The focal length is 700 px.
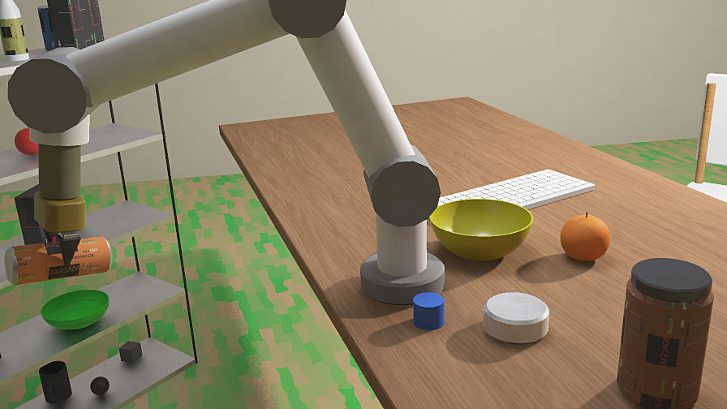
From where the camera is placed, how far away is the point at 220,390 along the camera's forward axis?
2.245m

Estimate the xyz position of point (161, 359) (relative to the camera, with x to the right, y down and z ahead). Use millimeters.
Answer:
(-686, 529, 2396)

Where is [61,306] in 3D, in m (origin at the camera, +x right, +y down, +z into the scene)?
(-0.930, 0.313, 2.165)

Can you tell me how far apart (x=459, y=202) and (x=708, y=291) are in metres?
0.544

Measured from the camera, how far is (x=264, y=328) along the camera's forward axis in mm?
2600

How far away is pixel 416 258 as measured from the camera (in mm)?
1023

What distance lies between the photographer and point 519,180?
4.791 ft

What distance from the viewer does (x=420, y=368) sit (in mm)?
867

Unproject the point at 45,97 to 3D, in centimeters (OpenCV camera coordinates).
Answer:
(-40.4, -13.5, 89.3)

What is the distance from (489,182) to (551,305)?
54.3 cm

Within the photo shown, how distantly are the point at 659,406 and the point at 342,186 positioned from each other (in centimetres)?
88.0

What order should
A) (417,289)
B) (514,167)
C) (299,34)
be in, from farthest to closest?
(514,167) > (417,289) > (299,34)

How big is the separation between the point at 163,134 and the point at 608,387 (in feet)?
5.337

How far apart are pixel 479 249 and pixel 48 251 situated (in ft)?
2.065

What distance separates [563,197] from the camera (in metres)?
1.389

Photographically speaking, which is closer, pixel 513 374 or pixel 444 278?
pixel 513 374

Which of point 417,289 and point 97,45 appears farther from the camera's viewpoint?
point 417,289

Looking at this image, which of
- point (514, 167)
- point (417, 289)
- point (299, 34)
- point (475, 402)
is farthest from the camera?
point (514, 167)

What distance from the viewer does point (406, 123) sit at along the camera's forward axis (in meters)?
2.011

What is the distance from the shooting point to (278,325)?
2617mm

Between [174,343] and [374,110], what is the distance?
1838 mm

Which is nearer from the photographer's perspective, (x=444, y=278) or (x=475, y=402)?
(x=475, y=402)

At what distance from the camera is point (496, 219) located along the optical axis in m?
1.222
